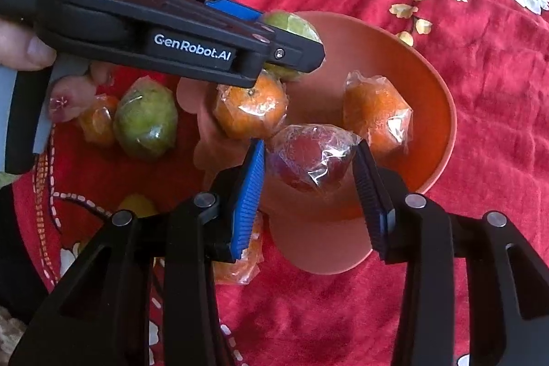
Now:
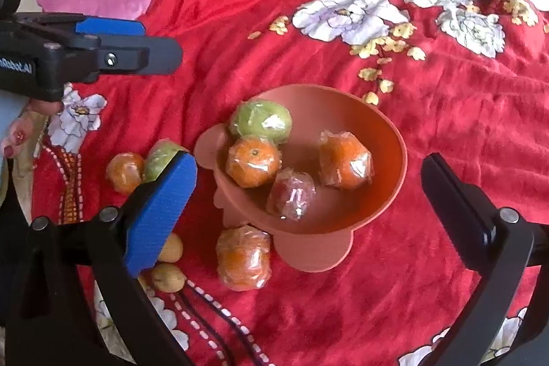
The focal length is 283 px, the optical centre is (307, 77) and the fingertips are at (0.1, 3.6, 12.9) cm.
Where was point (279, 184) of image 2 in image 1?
[287, 141]
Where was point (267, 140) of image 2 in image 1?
[271, 76]
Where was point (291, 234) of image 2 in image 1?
[297, 219]
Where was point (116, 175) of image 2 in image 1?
[87, 122]
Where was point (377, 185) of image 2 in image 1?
[415, 155]
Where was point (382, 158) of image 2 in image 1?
[423, 119]
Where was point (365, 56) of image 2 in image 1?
out of view
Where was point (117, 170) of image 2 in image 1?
[88, 116]
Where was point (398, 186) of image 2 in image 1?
[446, 159]
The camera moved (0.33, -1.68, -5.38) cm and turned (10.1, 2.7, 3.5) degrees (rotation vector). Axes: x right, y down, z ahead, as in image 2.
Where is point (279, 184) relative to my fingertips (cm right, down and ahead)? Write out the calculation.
Same point in image 1: (287, 141)
Lens distortion: too large to triangulate
Depth ≈ 18.5 cm
Right of the camera ≈ -2.0 cm
Down from the camera ≈ 7.4 cm
Offset = (right, down, depth) − fingertips = (-2.0, 7.4, 18.5) − (0.1, 3.6, 12.9) = (-2.1, 3.8, 5.6) cm
Is that point where the fingertips would close? no
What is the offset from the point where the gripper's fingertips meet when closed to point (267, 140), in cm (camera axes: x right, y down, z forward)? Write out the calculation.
Same point in image 1: (271, 76)
Lens distortion: too large to triangulate
Depth ≈ 21.3 cm
Right of the camera ≈ -3.1 cm
Down from the camera ≈ 4.9 cm
Offset = (right, down, depth) − fingertips = (-3.1, 4.9, 21.3) − (0.1, 3.6, 12.9) = (-3.2, 1.3, 8.4) cm
Is that point where the fingertips would close? no
